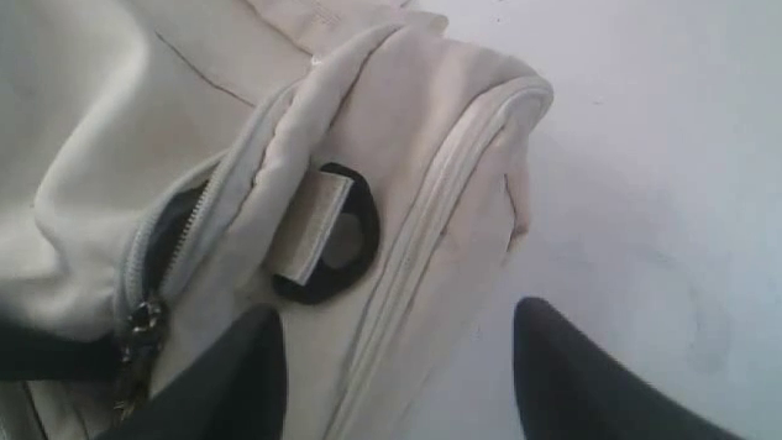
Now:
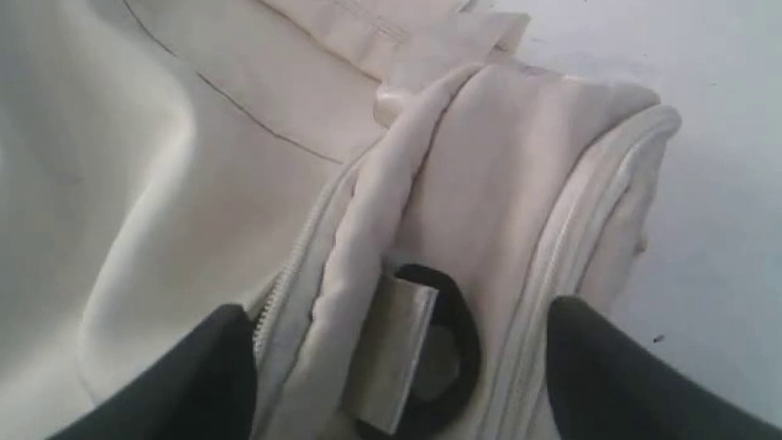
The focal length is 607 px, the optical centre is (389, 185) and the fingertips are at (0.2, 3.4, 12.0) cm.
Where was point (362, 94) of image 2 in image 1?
[297, 64]
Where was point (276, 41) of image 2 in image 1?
[218, 9]
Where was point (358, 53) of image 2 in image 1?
[296, 30]
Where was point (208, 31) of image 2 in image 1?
out of view
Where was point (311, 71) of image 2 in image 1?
[249, 40]
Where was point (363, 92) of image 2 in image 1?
[298, 62]
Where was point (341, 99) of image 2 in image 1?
[274, 67]
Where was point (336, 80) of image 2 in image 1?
[271, 51]
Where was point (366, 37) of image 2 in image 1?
[304, 17]
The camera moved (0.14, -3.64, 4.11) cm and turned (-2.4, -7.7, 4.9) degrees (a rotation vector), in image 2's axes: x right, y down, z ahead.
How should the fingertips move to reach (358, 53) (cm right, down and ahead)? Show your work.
Same point in image 1: (296, 30)
Lens distortion: small
Corrected for the turn = (296, 30) rotated by (2.4, 7.7, -4.9) degrees = (364, 10)
Shift in y = 10 - 53 = -43 px
Pixels from centre = 10 - 185 = -175 px
Depth = (focal length × move down - pixels from centre × move ahead) / shift = (607 × (-3.64) - (-175) × 4.11) / (-43) = (-2209.48 - (-719.25)) / (-43) = -1490.23 / (-43) = 34.7 cm
Right of the camera = (x - centre x) × depth / focal length = (358 - 389) × 34.7 / 607 = -1.8 cm
Down from the camera = (y - centre y) × depth / focal length = (53 - 185) × 34.7 / 607 = -7.5 cm
From the fingertips = (right, down, depth) - fingertips = (-1.8, -7.5, 34.7) - (0.2, 3.4, 12.0) = (-2.0, -10.9, 22.7) cm
Between the fingers? no
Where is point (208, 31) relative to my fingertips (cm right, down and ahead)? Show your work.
Same point in image 1: out of view, so can't triangulate
Depth ≈ 33.7 cm
Right of the camera = (x - centre x) × depth / focal length = (208 - 389) × 33.7 / 607 = -10.0 cm
Down from the camera = (y - centre y) × depth / focal length = (31 - 185) × 33.7 / 607 = -8.5 cm
From the fingertips = (right, down, depth) - fingertips = (-10.0, -8.5, 33.7) - (0.2, 3.4, 12.0) = (-10.2, -11.9, 21.7) cm
Between the fingers? no
